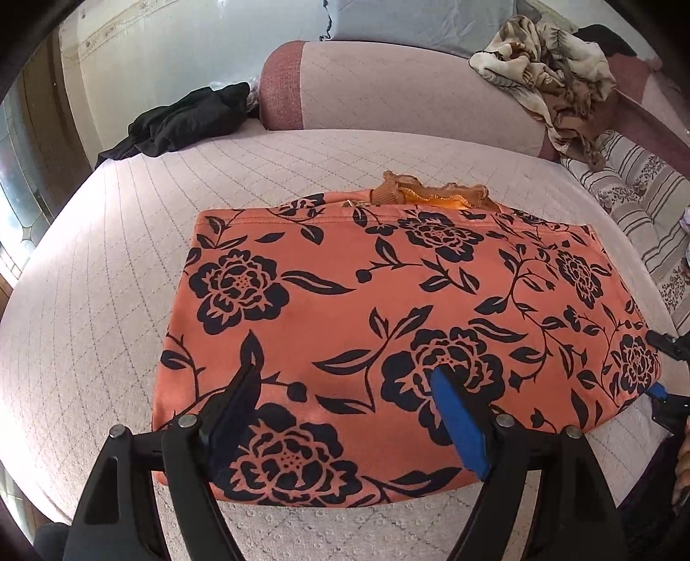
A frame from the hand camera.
**Question:** What's farther from the viewpoint: the orange floral garment @ (388, 311) or the spot at pixel (341, 80)?
**Answer:** The spot at pixel (341, 80).

**Question:** For the log: distance between the spot at pixel (467, 157) and the spot at pixel (313, 259)?
**Answer:** 15.3 in.

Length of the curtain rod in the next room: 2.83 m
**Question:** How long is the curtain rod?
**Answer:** The curtain rod is 2.83 m long.

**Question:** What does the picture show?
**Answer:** A gripper's-eye view of an orange floral cloth item laid out on a pale quilted surface, with other fabrics around it.

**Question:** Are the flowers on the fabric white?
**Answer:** No, they're black.

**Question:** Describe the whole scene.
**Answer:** An orange cloth item with a dark flower pattern lies spread on a pale quilted surface, with black gripper jaws in the foreground. Behind it are a padded pink backrest, a crumpled black cloth on the left and a heap of patterned fabric on the right. A striped cushion-like item sits at the right side, and part of a hand shows at the right edge.

